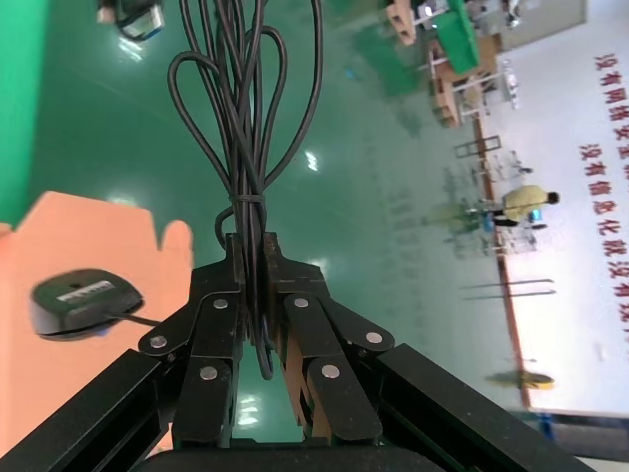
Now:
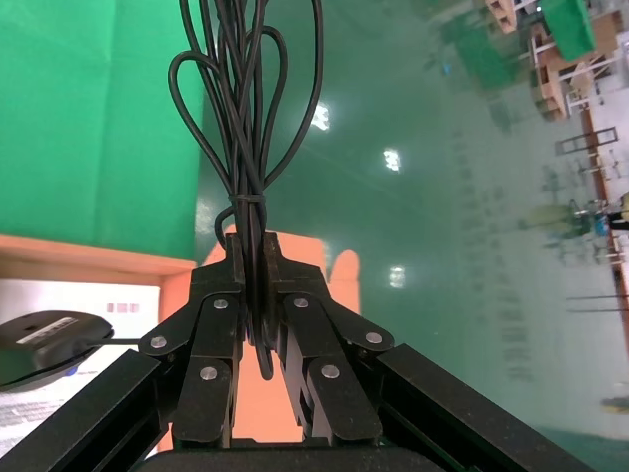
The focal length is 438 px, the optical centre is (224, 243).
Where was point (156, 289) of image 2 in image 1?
out of view
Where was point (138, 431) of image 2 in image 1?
on the gripper
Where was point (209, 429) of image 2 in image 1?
on the gripper
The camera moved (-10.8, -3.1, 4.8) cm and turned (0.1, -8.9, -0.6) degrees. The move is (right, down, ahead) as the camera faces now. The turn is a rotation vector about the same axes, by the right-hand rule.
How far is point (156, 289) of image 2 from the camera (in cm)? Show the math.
Same point in image 1: out of view, so can't triangulate
Depth ≈ 41.1 cm
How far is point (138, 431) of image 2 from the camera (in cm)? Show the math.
Same point in image 1: it moves with the camera, so can't triangulate
Depth ≈ 9.1 cm
